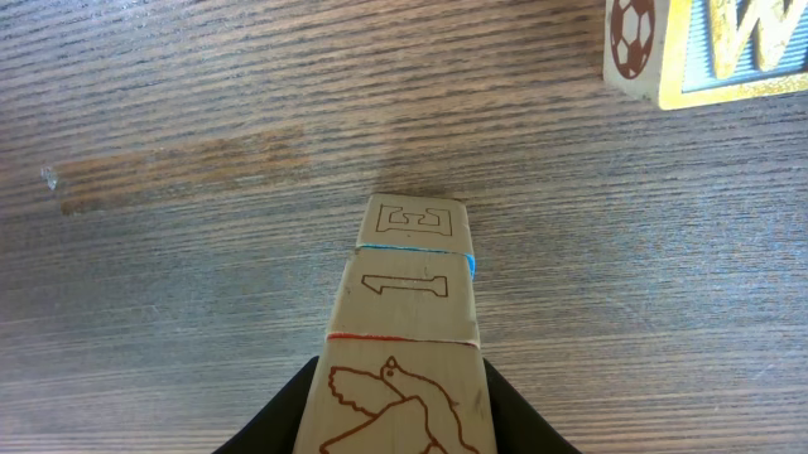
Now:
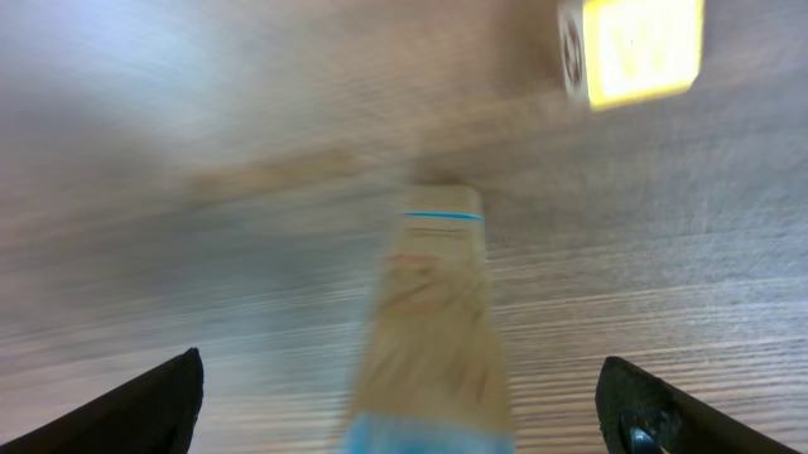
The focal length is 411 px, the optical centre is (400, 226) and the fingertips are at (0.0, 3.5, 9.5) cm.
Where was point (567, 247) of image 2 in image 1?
[575, 281]
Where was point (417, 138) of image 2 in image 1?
[390, 131]
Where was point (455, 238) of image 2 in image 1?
[434, 295]
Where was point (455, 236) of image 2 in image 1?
[434, 291]
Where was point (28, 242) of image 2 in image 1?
out of view
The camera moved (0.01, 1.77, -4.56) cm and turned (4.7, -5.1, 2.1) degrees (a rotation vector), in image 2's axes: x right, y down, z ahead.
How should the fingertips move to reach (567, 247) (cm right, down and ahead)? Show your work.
In image 1: (575, 281)
Lens distortion: small
Corrected for the turn = (575, 281) rotated by (-4.7, 5.1, -2.1) degrees = (626, 311)
Disparity in y = 311 - 247 = 64 px
Pixels from centre = 311 - 226 = 85 px
Depth = (focal length * move down - pixels from centre * move ahead) / disparity = (411 * 1.77 - 85 * (-4.56)) / 64 = (727.47 - (-387.6)) / 64 = 1115.07 / 64 = 17.4 cm
Right of the camera = (x - centre x) * depth / focal length = (567 - 400) * 17.4 / 411 = 7.1 cm
Down from the camera = (y - centre y) * depth / focal length = (247 - 226) * 17.4 / 411 = 0.9 cm
Offset = (right, down, depth) - fingertips = (7.1, 0.9, 17.4) - (0.0, 3.5, 9.5) = (7.1, -2.6, 7.9) cm
Between the fingers? no
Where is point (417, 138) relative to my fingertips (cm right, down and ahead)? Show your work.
In image 1: (390, 131)
Lens distortion: small
Corrected for the turn = (390, 131) rotated by (-4.7, 5.1, -2.1) degrees = (424, 166)
Disparity in y = 166 - 138 = 28 px
Pixels from centre = 166 - 226 = -60 px
Depth = (focal length * move down - pixels from centre * move ahead) / disparity = (411 * 1.77 - (-60) * (-4.56)) / 28 = (727.47 - 273.6) / 28 = 453.87 / 28 = 16.2 cm
Right of the camera = (x - centre x) * depth / focal length = (417 - 400) * 16.2 / 411 = 0.7 cm
Down from the camera = (y - centre y) * depth / focal length = (138 - 226) * 16.2 / 411 = -3.5 cm
Offset = (right, down, depth) - fingertips = (0.7, -3.5, 16.2) - (0.0, 3.5, 9.5) = (0.7, -7.0, 6.7) cm
Between the fingers? no
